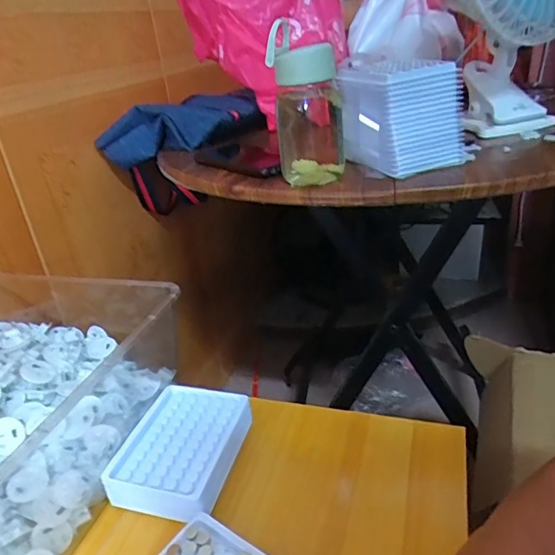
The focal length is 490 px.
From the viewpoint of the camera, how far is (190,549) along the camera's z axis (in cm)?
39.0

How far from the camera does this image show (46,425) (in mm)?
454

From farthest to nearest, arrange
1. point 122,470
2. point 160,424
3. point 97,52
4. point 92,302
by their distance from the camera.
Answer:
point 97,52
point 92,302
point 160,424
point 122,470

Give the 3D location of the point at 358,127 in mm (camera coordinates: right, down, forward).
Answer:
(91, -168, 548)

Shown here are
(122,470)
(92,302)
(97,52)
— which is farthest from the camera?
(97,52)

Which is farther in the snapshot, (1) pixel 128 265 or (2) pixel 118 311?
(1) pixel 128 265

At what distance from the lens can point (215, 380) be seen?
4.443 ft

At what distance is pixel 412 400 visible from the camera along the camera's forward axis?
47.06 inches

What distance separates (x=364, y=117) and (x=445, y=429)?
34.2 centimetres

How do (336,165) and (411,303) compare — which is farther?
(411,303)

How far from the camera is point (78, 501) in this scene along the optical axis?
424 millimetres

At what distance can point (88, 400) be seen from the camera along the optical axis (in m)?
0.489

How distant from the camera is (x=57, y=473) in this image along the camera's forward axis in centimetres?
43.9

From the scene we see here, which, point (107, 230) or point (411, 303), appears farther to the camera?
point (411, 303)

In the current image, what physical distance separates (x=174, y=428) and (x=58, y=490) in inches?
4.53

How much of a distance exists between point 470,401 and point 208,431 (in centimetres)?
103.9

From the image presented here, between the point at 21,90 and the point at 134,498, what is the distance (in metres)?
0.554

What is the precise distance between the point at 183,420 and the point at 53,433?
0.122 m

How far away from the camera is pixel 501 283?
1613 millimetres

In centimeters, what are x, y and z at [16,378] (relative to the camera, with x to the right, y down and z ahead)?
(-26.1, 10.1, 48.7)

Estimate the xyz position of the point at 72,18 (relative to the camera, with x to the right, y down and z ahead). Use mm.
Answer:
(-305, -386, 726)

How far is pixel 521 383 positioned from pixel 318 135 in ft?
1.387

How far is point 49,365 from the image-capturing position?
0.516 metres
